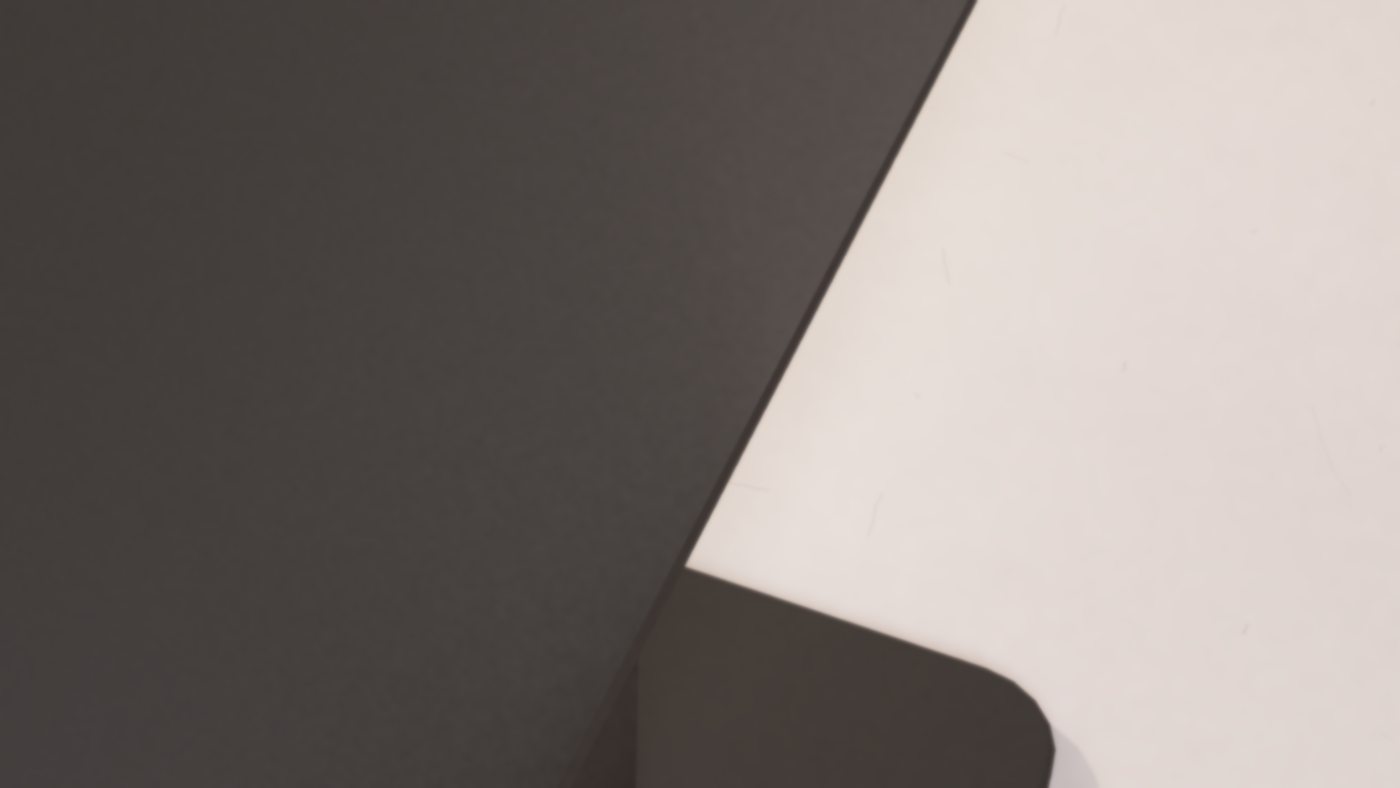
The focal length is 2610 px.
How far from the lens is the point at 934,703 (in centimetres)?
67.2

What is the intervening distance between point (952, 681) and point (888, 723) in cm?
2.2

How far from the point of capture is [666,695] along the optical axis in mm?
672

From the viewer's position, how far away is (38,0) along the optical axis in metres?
0.236

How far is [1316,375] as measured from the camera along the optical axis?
76.6 cm

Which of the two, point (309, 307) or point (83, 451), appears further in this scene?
point (309, 307)

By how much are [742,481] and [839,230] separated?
0.462ft

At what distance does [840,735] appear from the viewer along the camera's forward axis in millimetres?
665

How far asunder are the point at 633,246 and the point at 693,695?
0.814 feet

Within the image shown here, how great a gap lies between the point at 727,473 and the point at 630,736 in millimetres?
74

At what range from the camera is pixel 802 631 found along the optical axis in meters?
0.686

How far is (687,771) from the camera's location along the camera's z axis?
0.656 meters

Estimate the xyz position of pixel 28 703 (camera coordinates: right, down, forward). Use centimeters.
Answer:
(-7.1, 3.3, 27.7)

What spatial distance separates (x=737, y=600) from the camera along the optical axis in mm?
693

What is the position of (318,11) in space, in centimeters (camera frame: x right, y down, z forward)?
(-4.3, -4.3, 29.4)

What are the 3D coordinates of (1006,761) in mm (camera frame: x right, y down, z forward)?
(78, 93, 661)

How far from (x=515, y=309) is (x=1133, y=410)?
1.285 ft

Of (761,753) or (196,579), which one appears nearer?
(196,579)

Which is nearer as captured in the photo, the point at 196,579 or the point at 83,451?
the point at 83,451

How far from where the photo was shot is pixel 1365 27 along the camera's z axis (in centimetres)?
87.2

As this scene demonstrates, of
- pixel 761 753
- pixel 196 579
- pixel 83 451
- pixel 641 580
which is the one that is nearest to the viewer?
pixel 83 451

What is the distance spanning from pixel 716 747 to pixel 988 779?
69 millimetres

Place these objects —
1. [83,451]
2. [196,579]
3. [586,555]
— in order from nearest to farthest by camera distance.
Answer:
[83,451] → [196,579] → [586,555]
